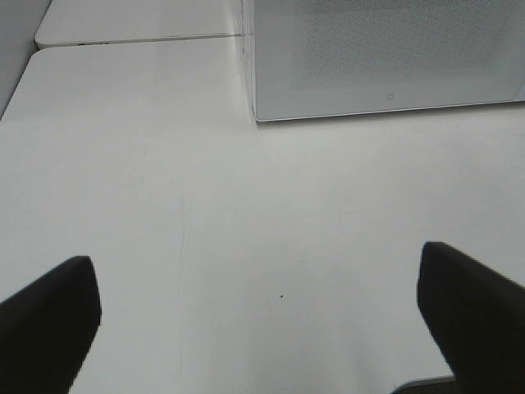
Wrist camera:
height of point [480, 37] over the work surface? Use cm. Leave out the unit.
11.6
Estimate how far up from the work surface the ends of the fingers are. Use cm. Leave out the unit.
26.0
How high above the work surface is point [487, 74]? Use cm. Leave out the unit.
6.2
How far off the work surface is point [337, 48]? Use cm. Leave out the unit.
11.7
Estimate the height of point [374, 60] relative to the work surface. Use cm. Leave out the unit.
9.7
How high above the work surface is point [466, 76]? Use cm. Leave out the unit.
6.1
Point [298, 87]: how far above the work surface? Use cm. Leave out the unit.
6.9
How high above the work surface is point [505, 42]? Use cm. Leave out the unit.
10.9
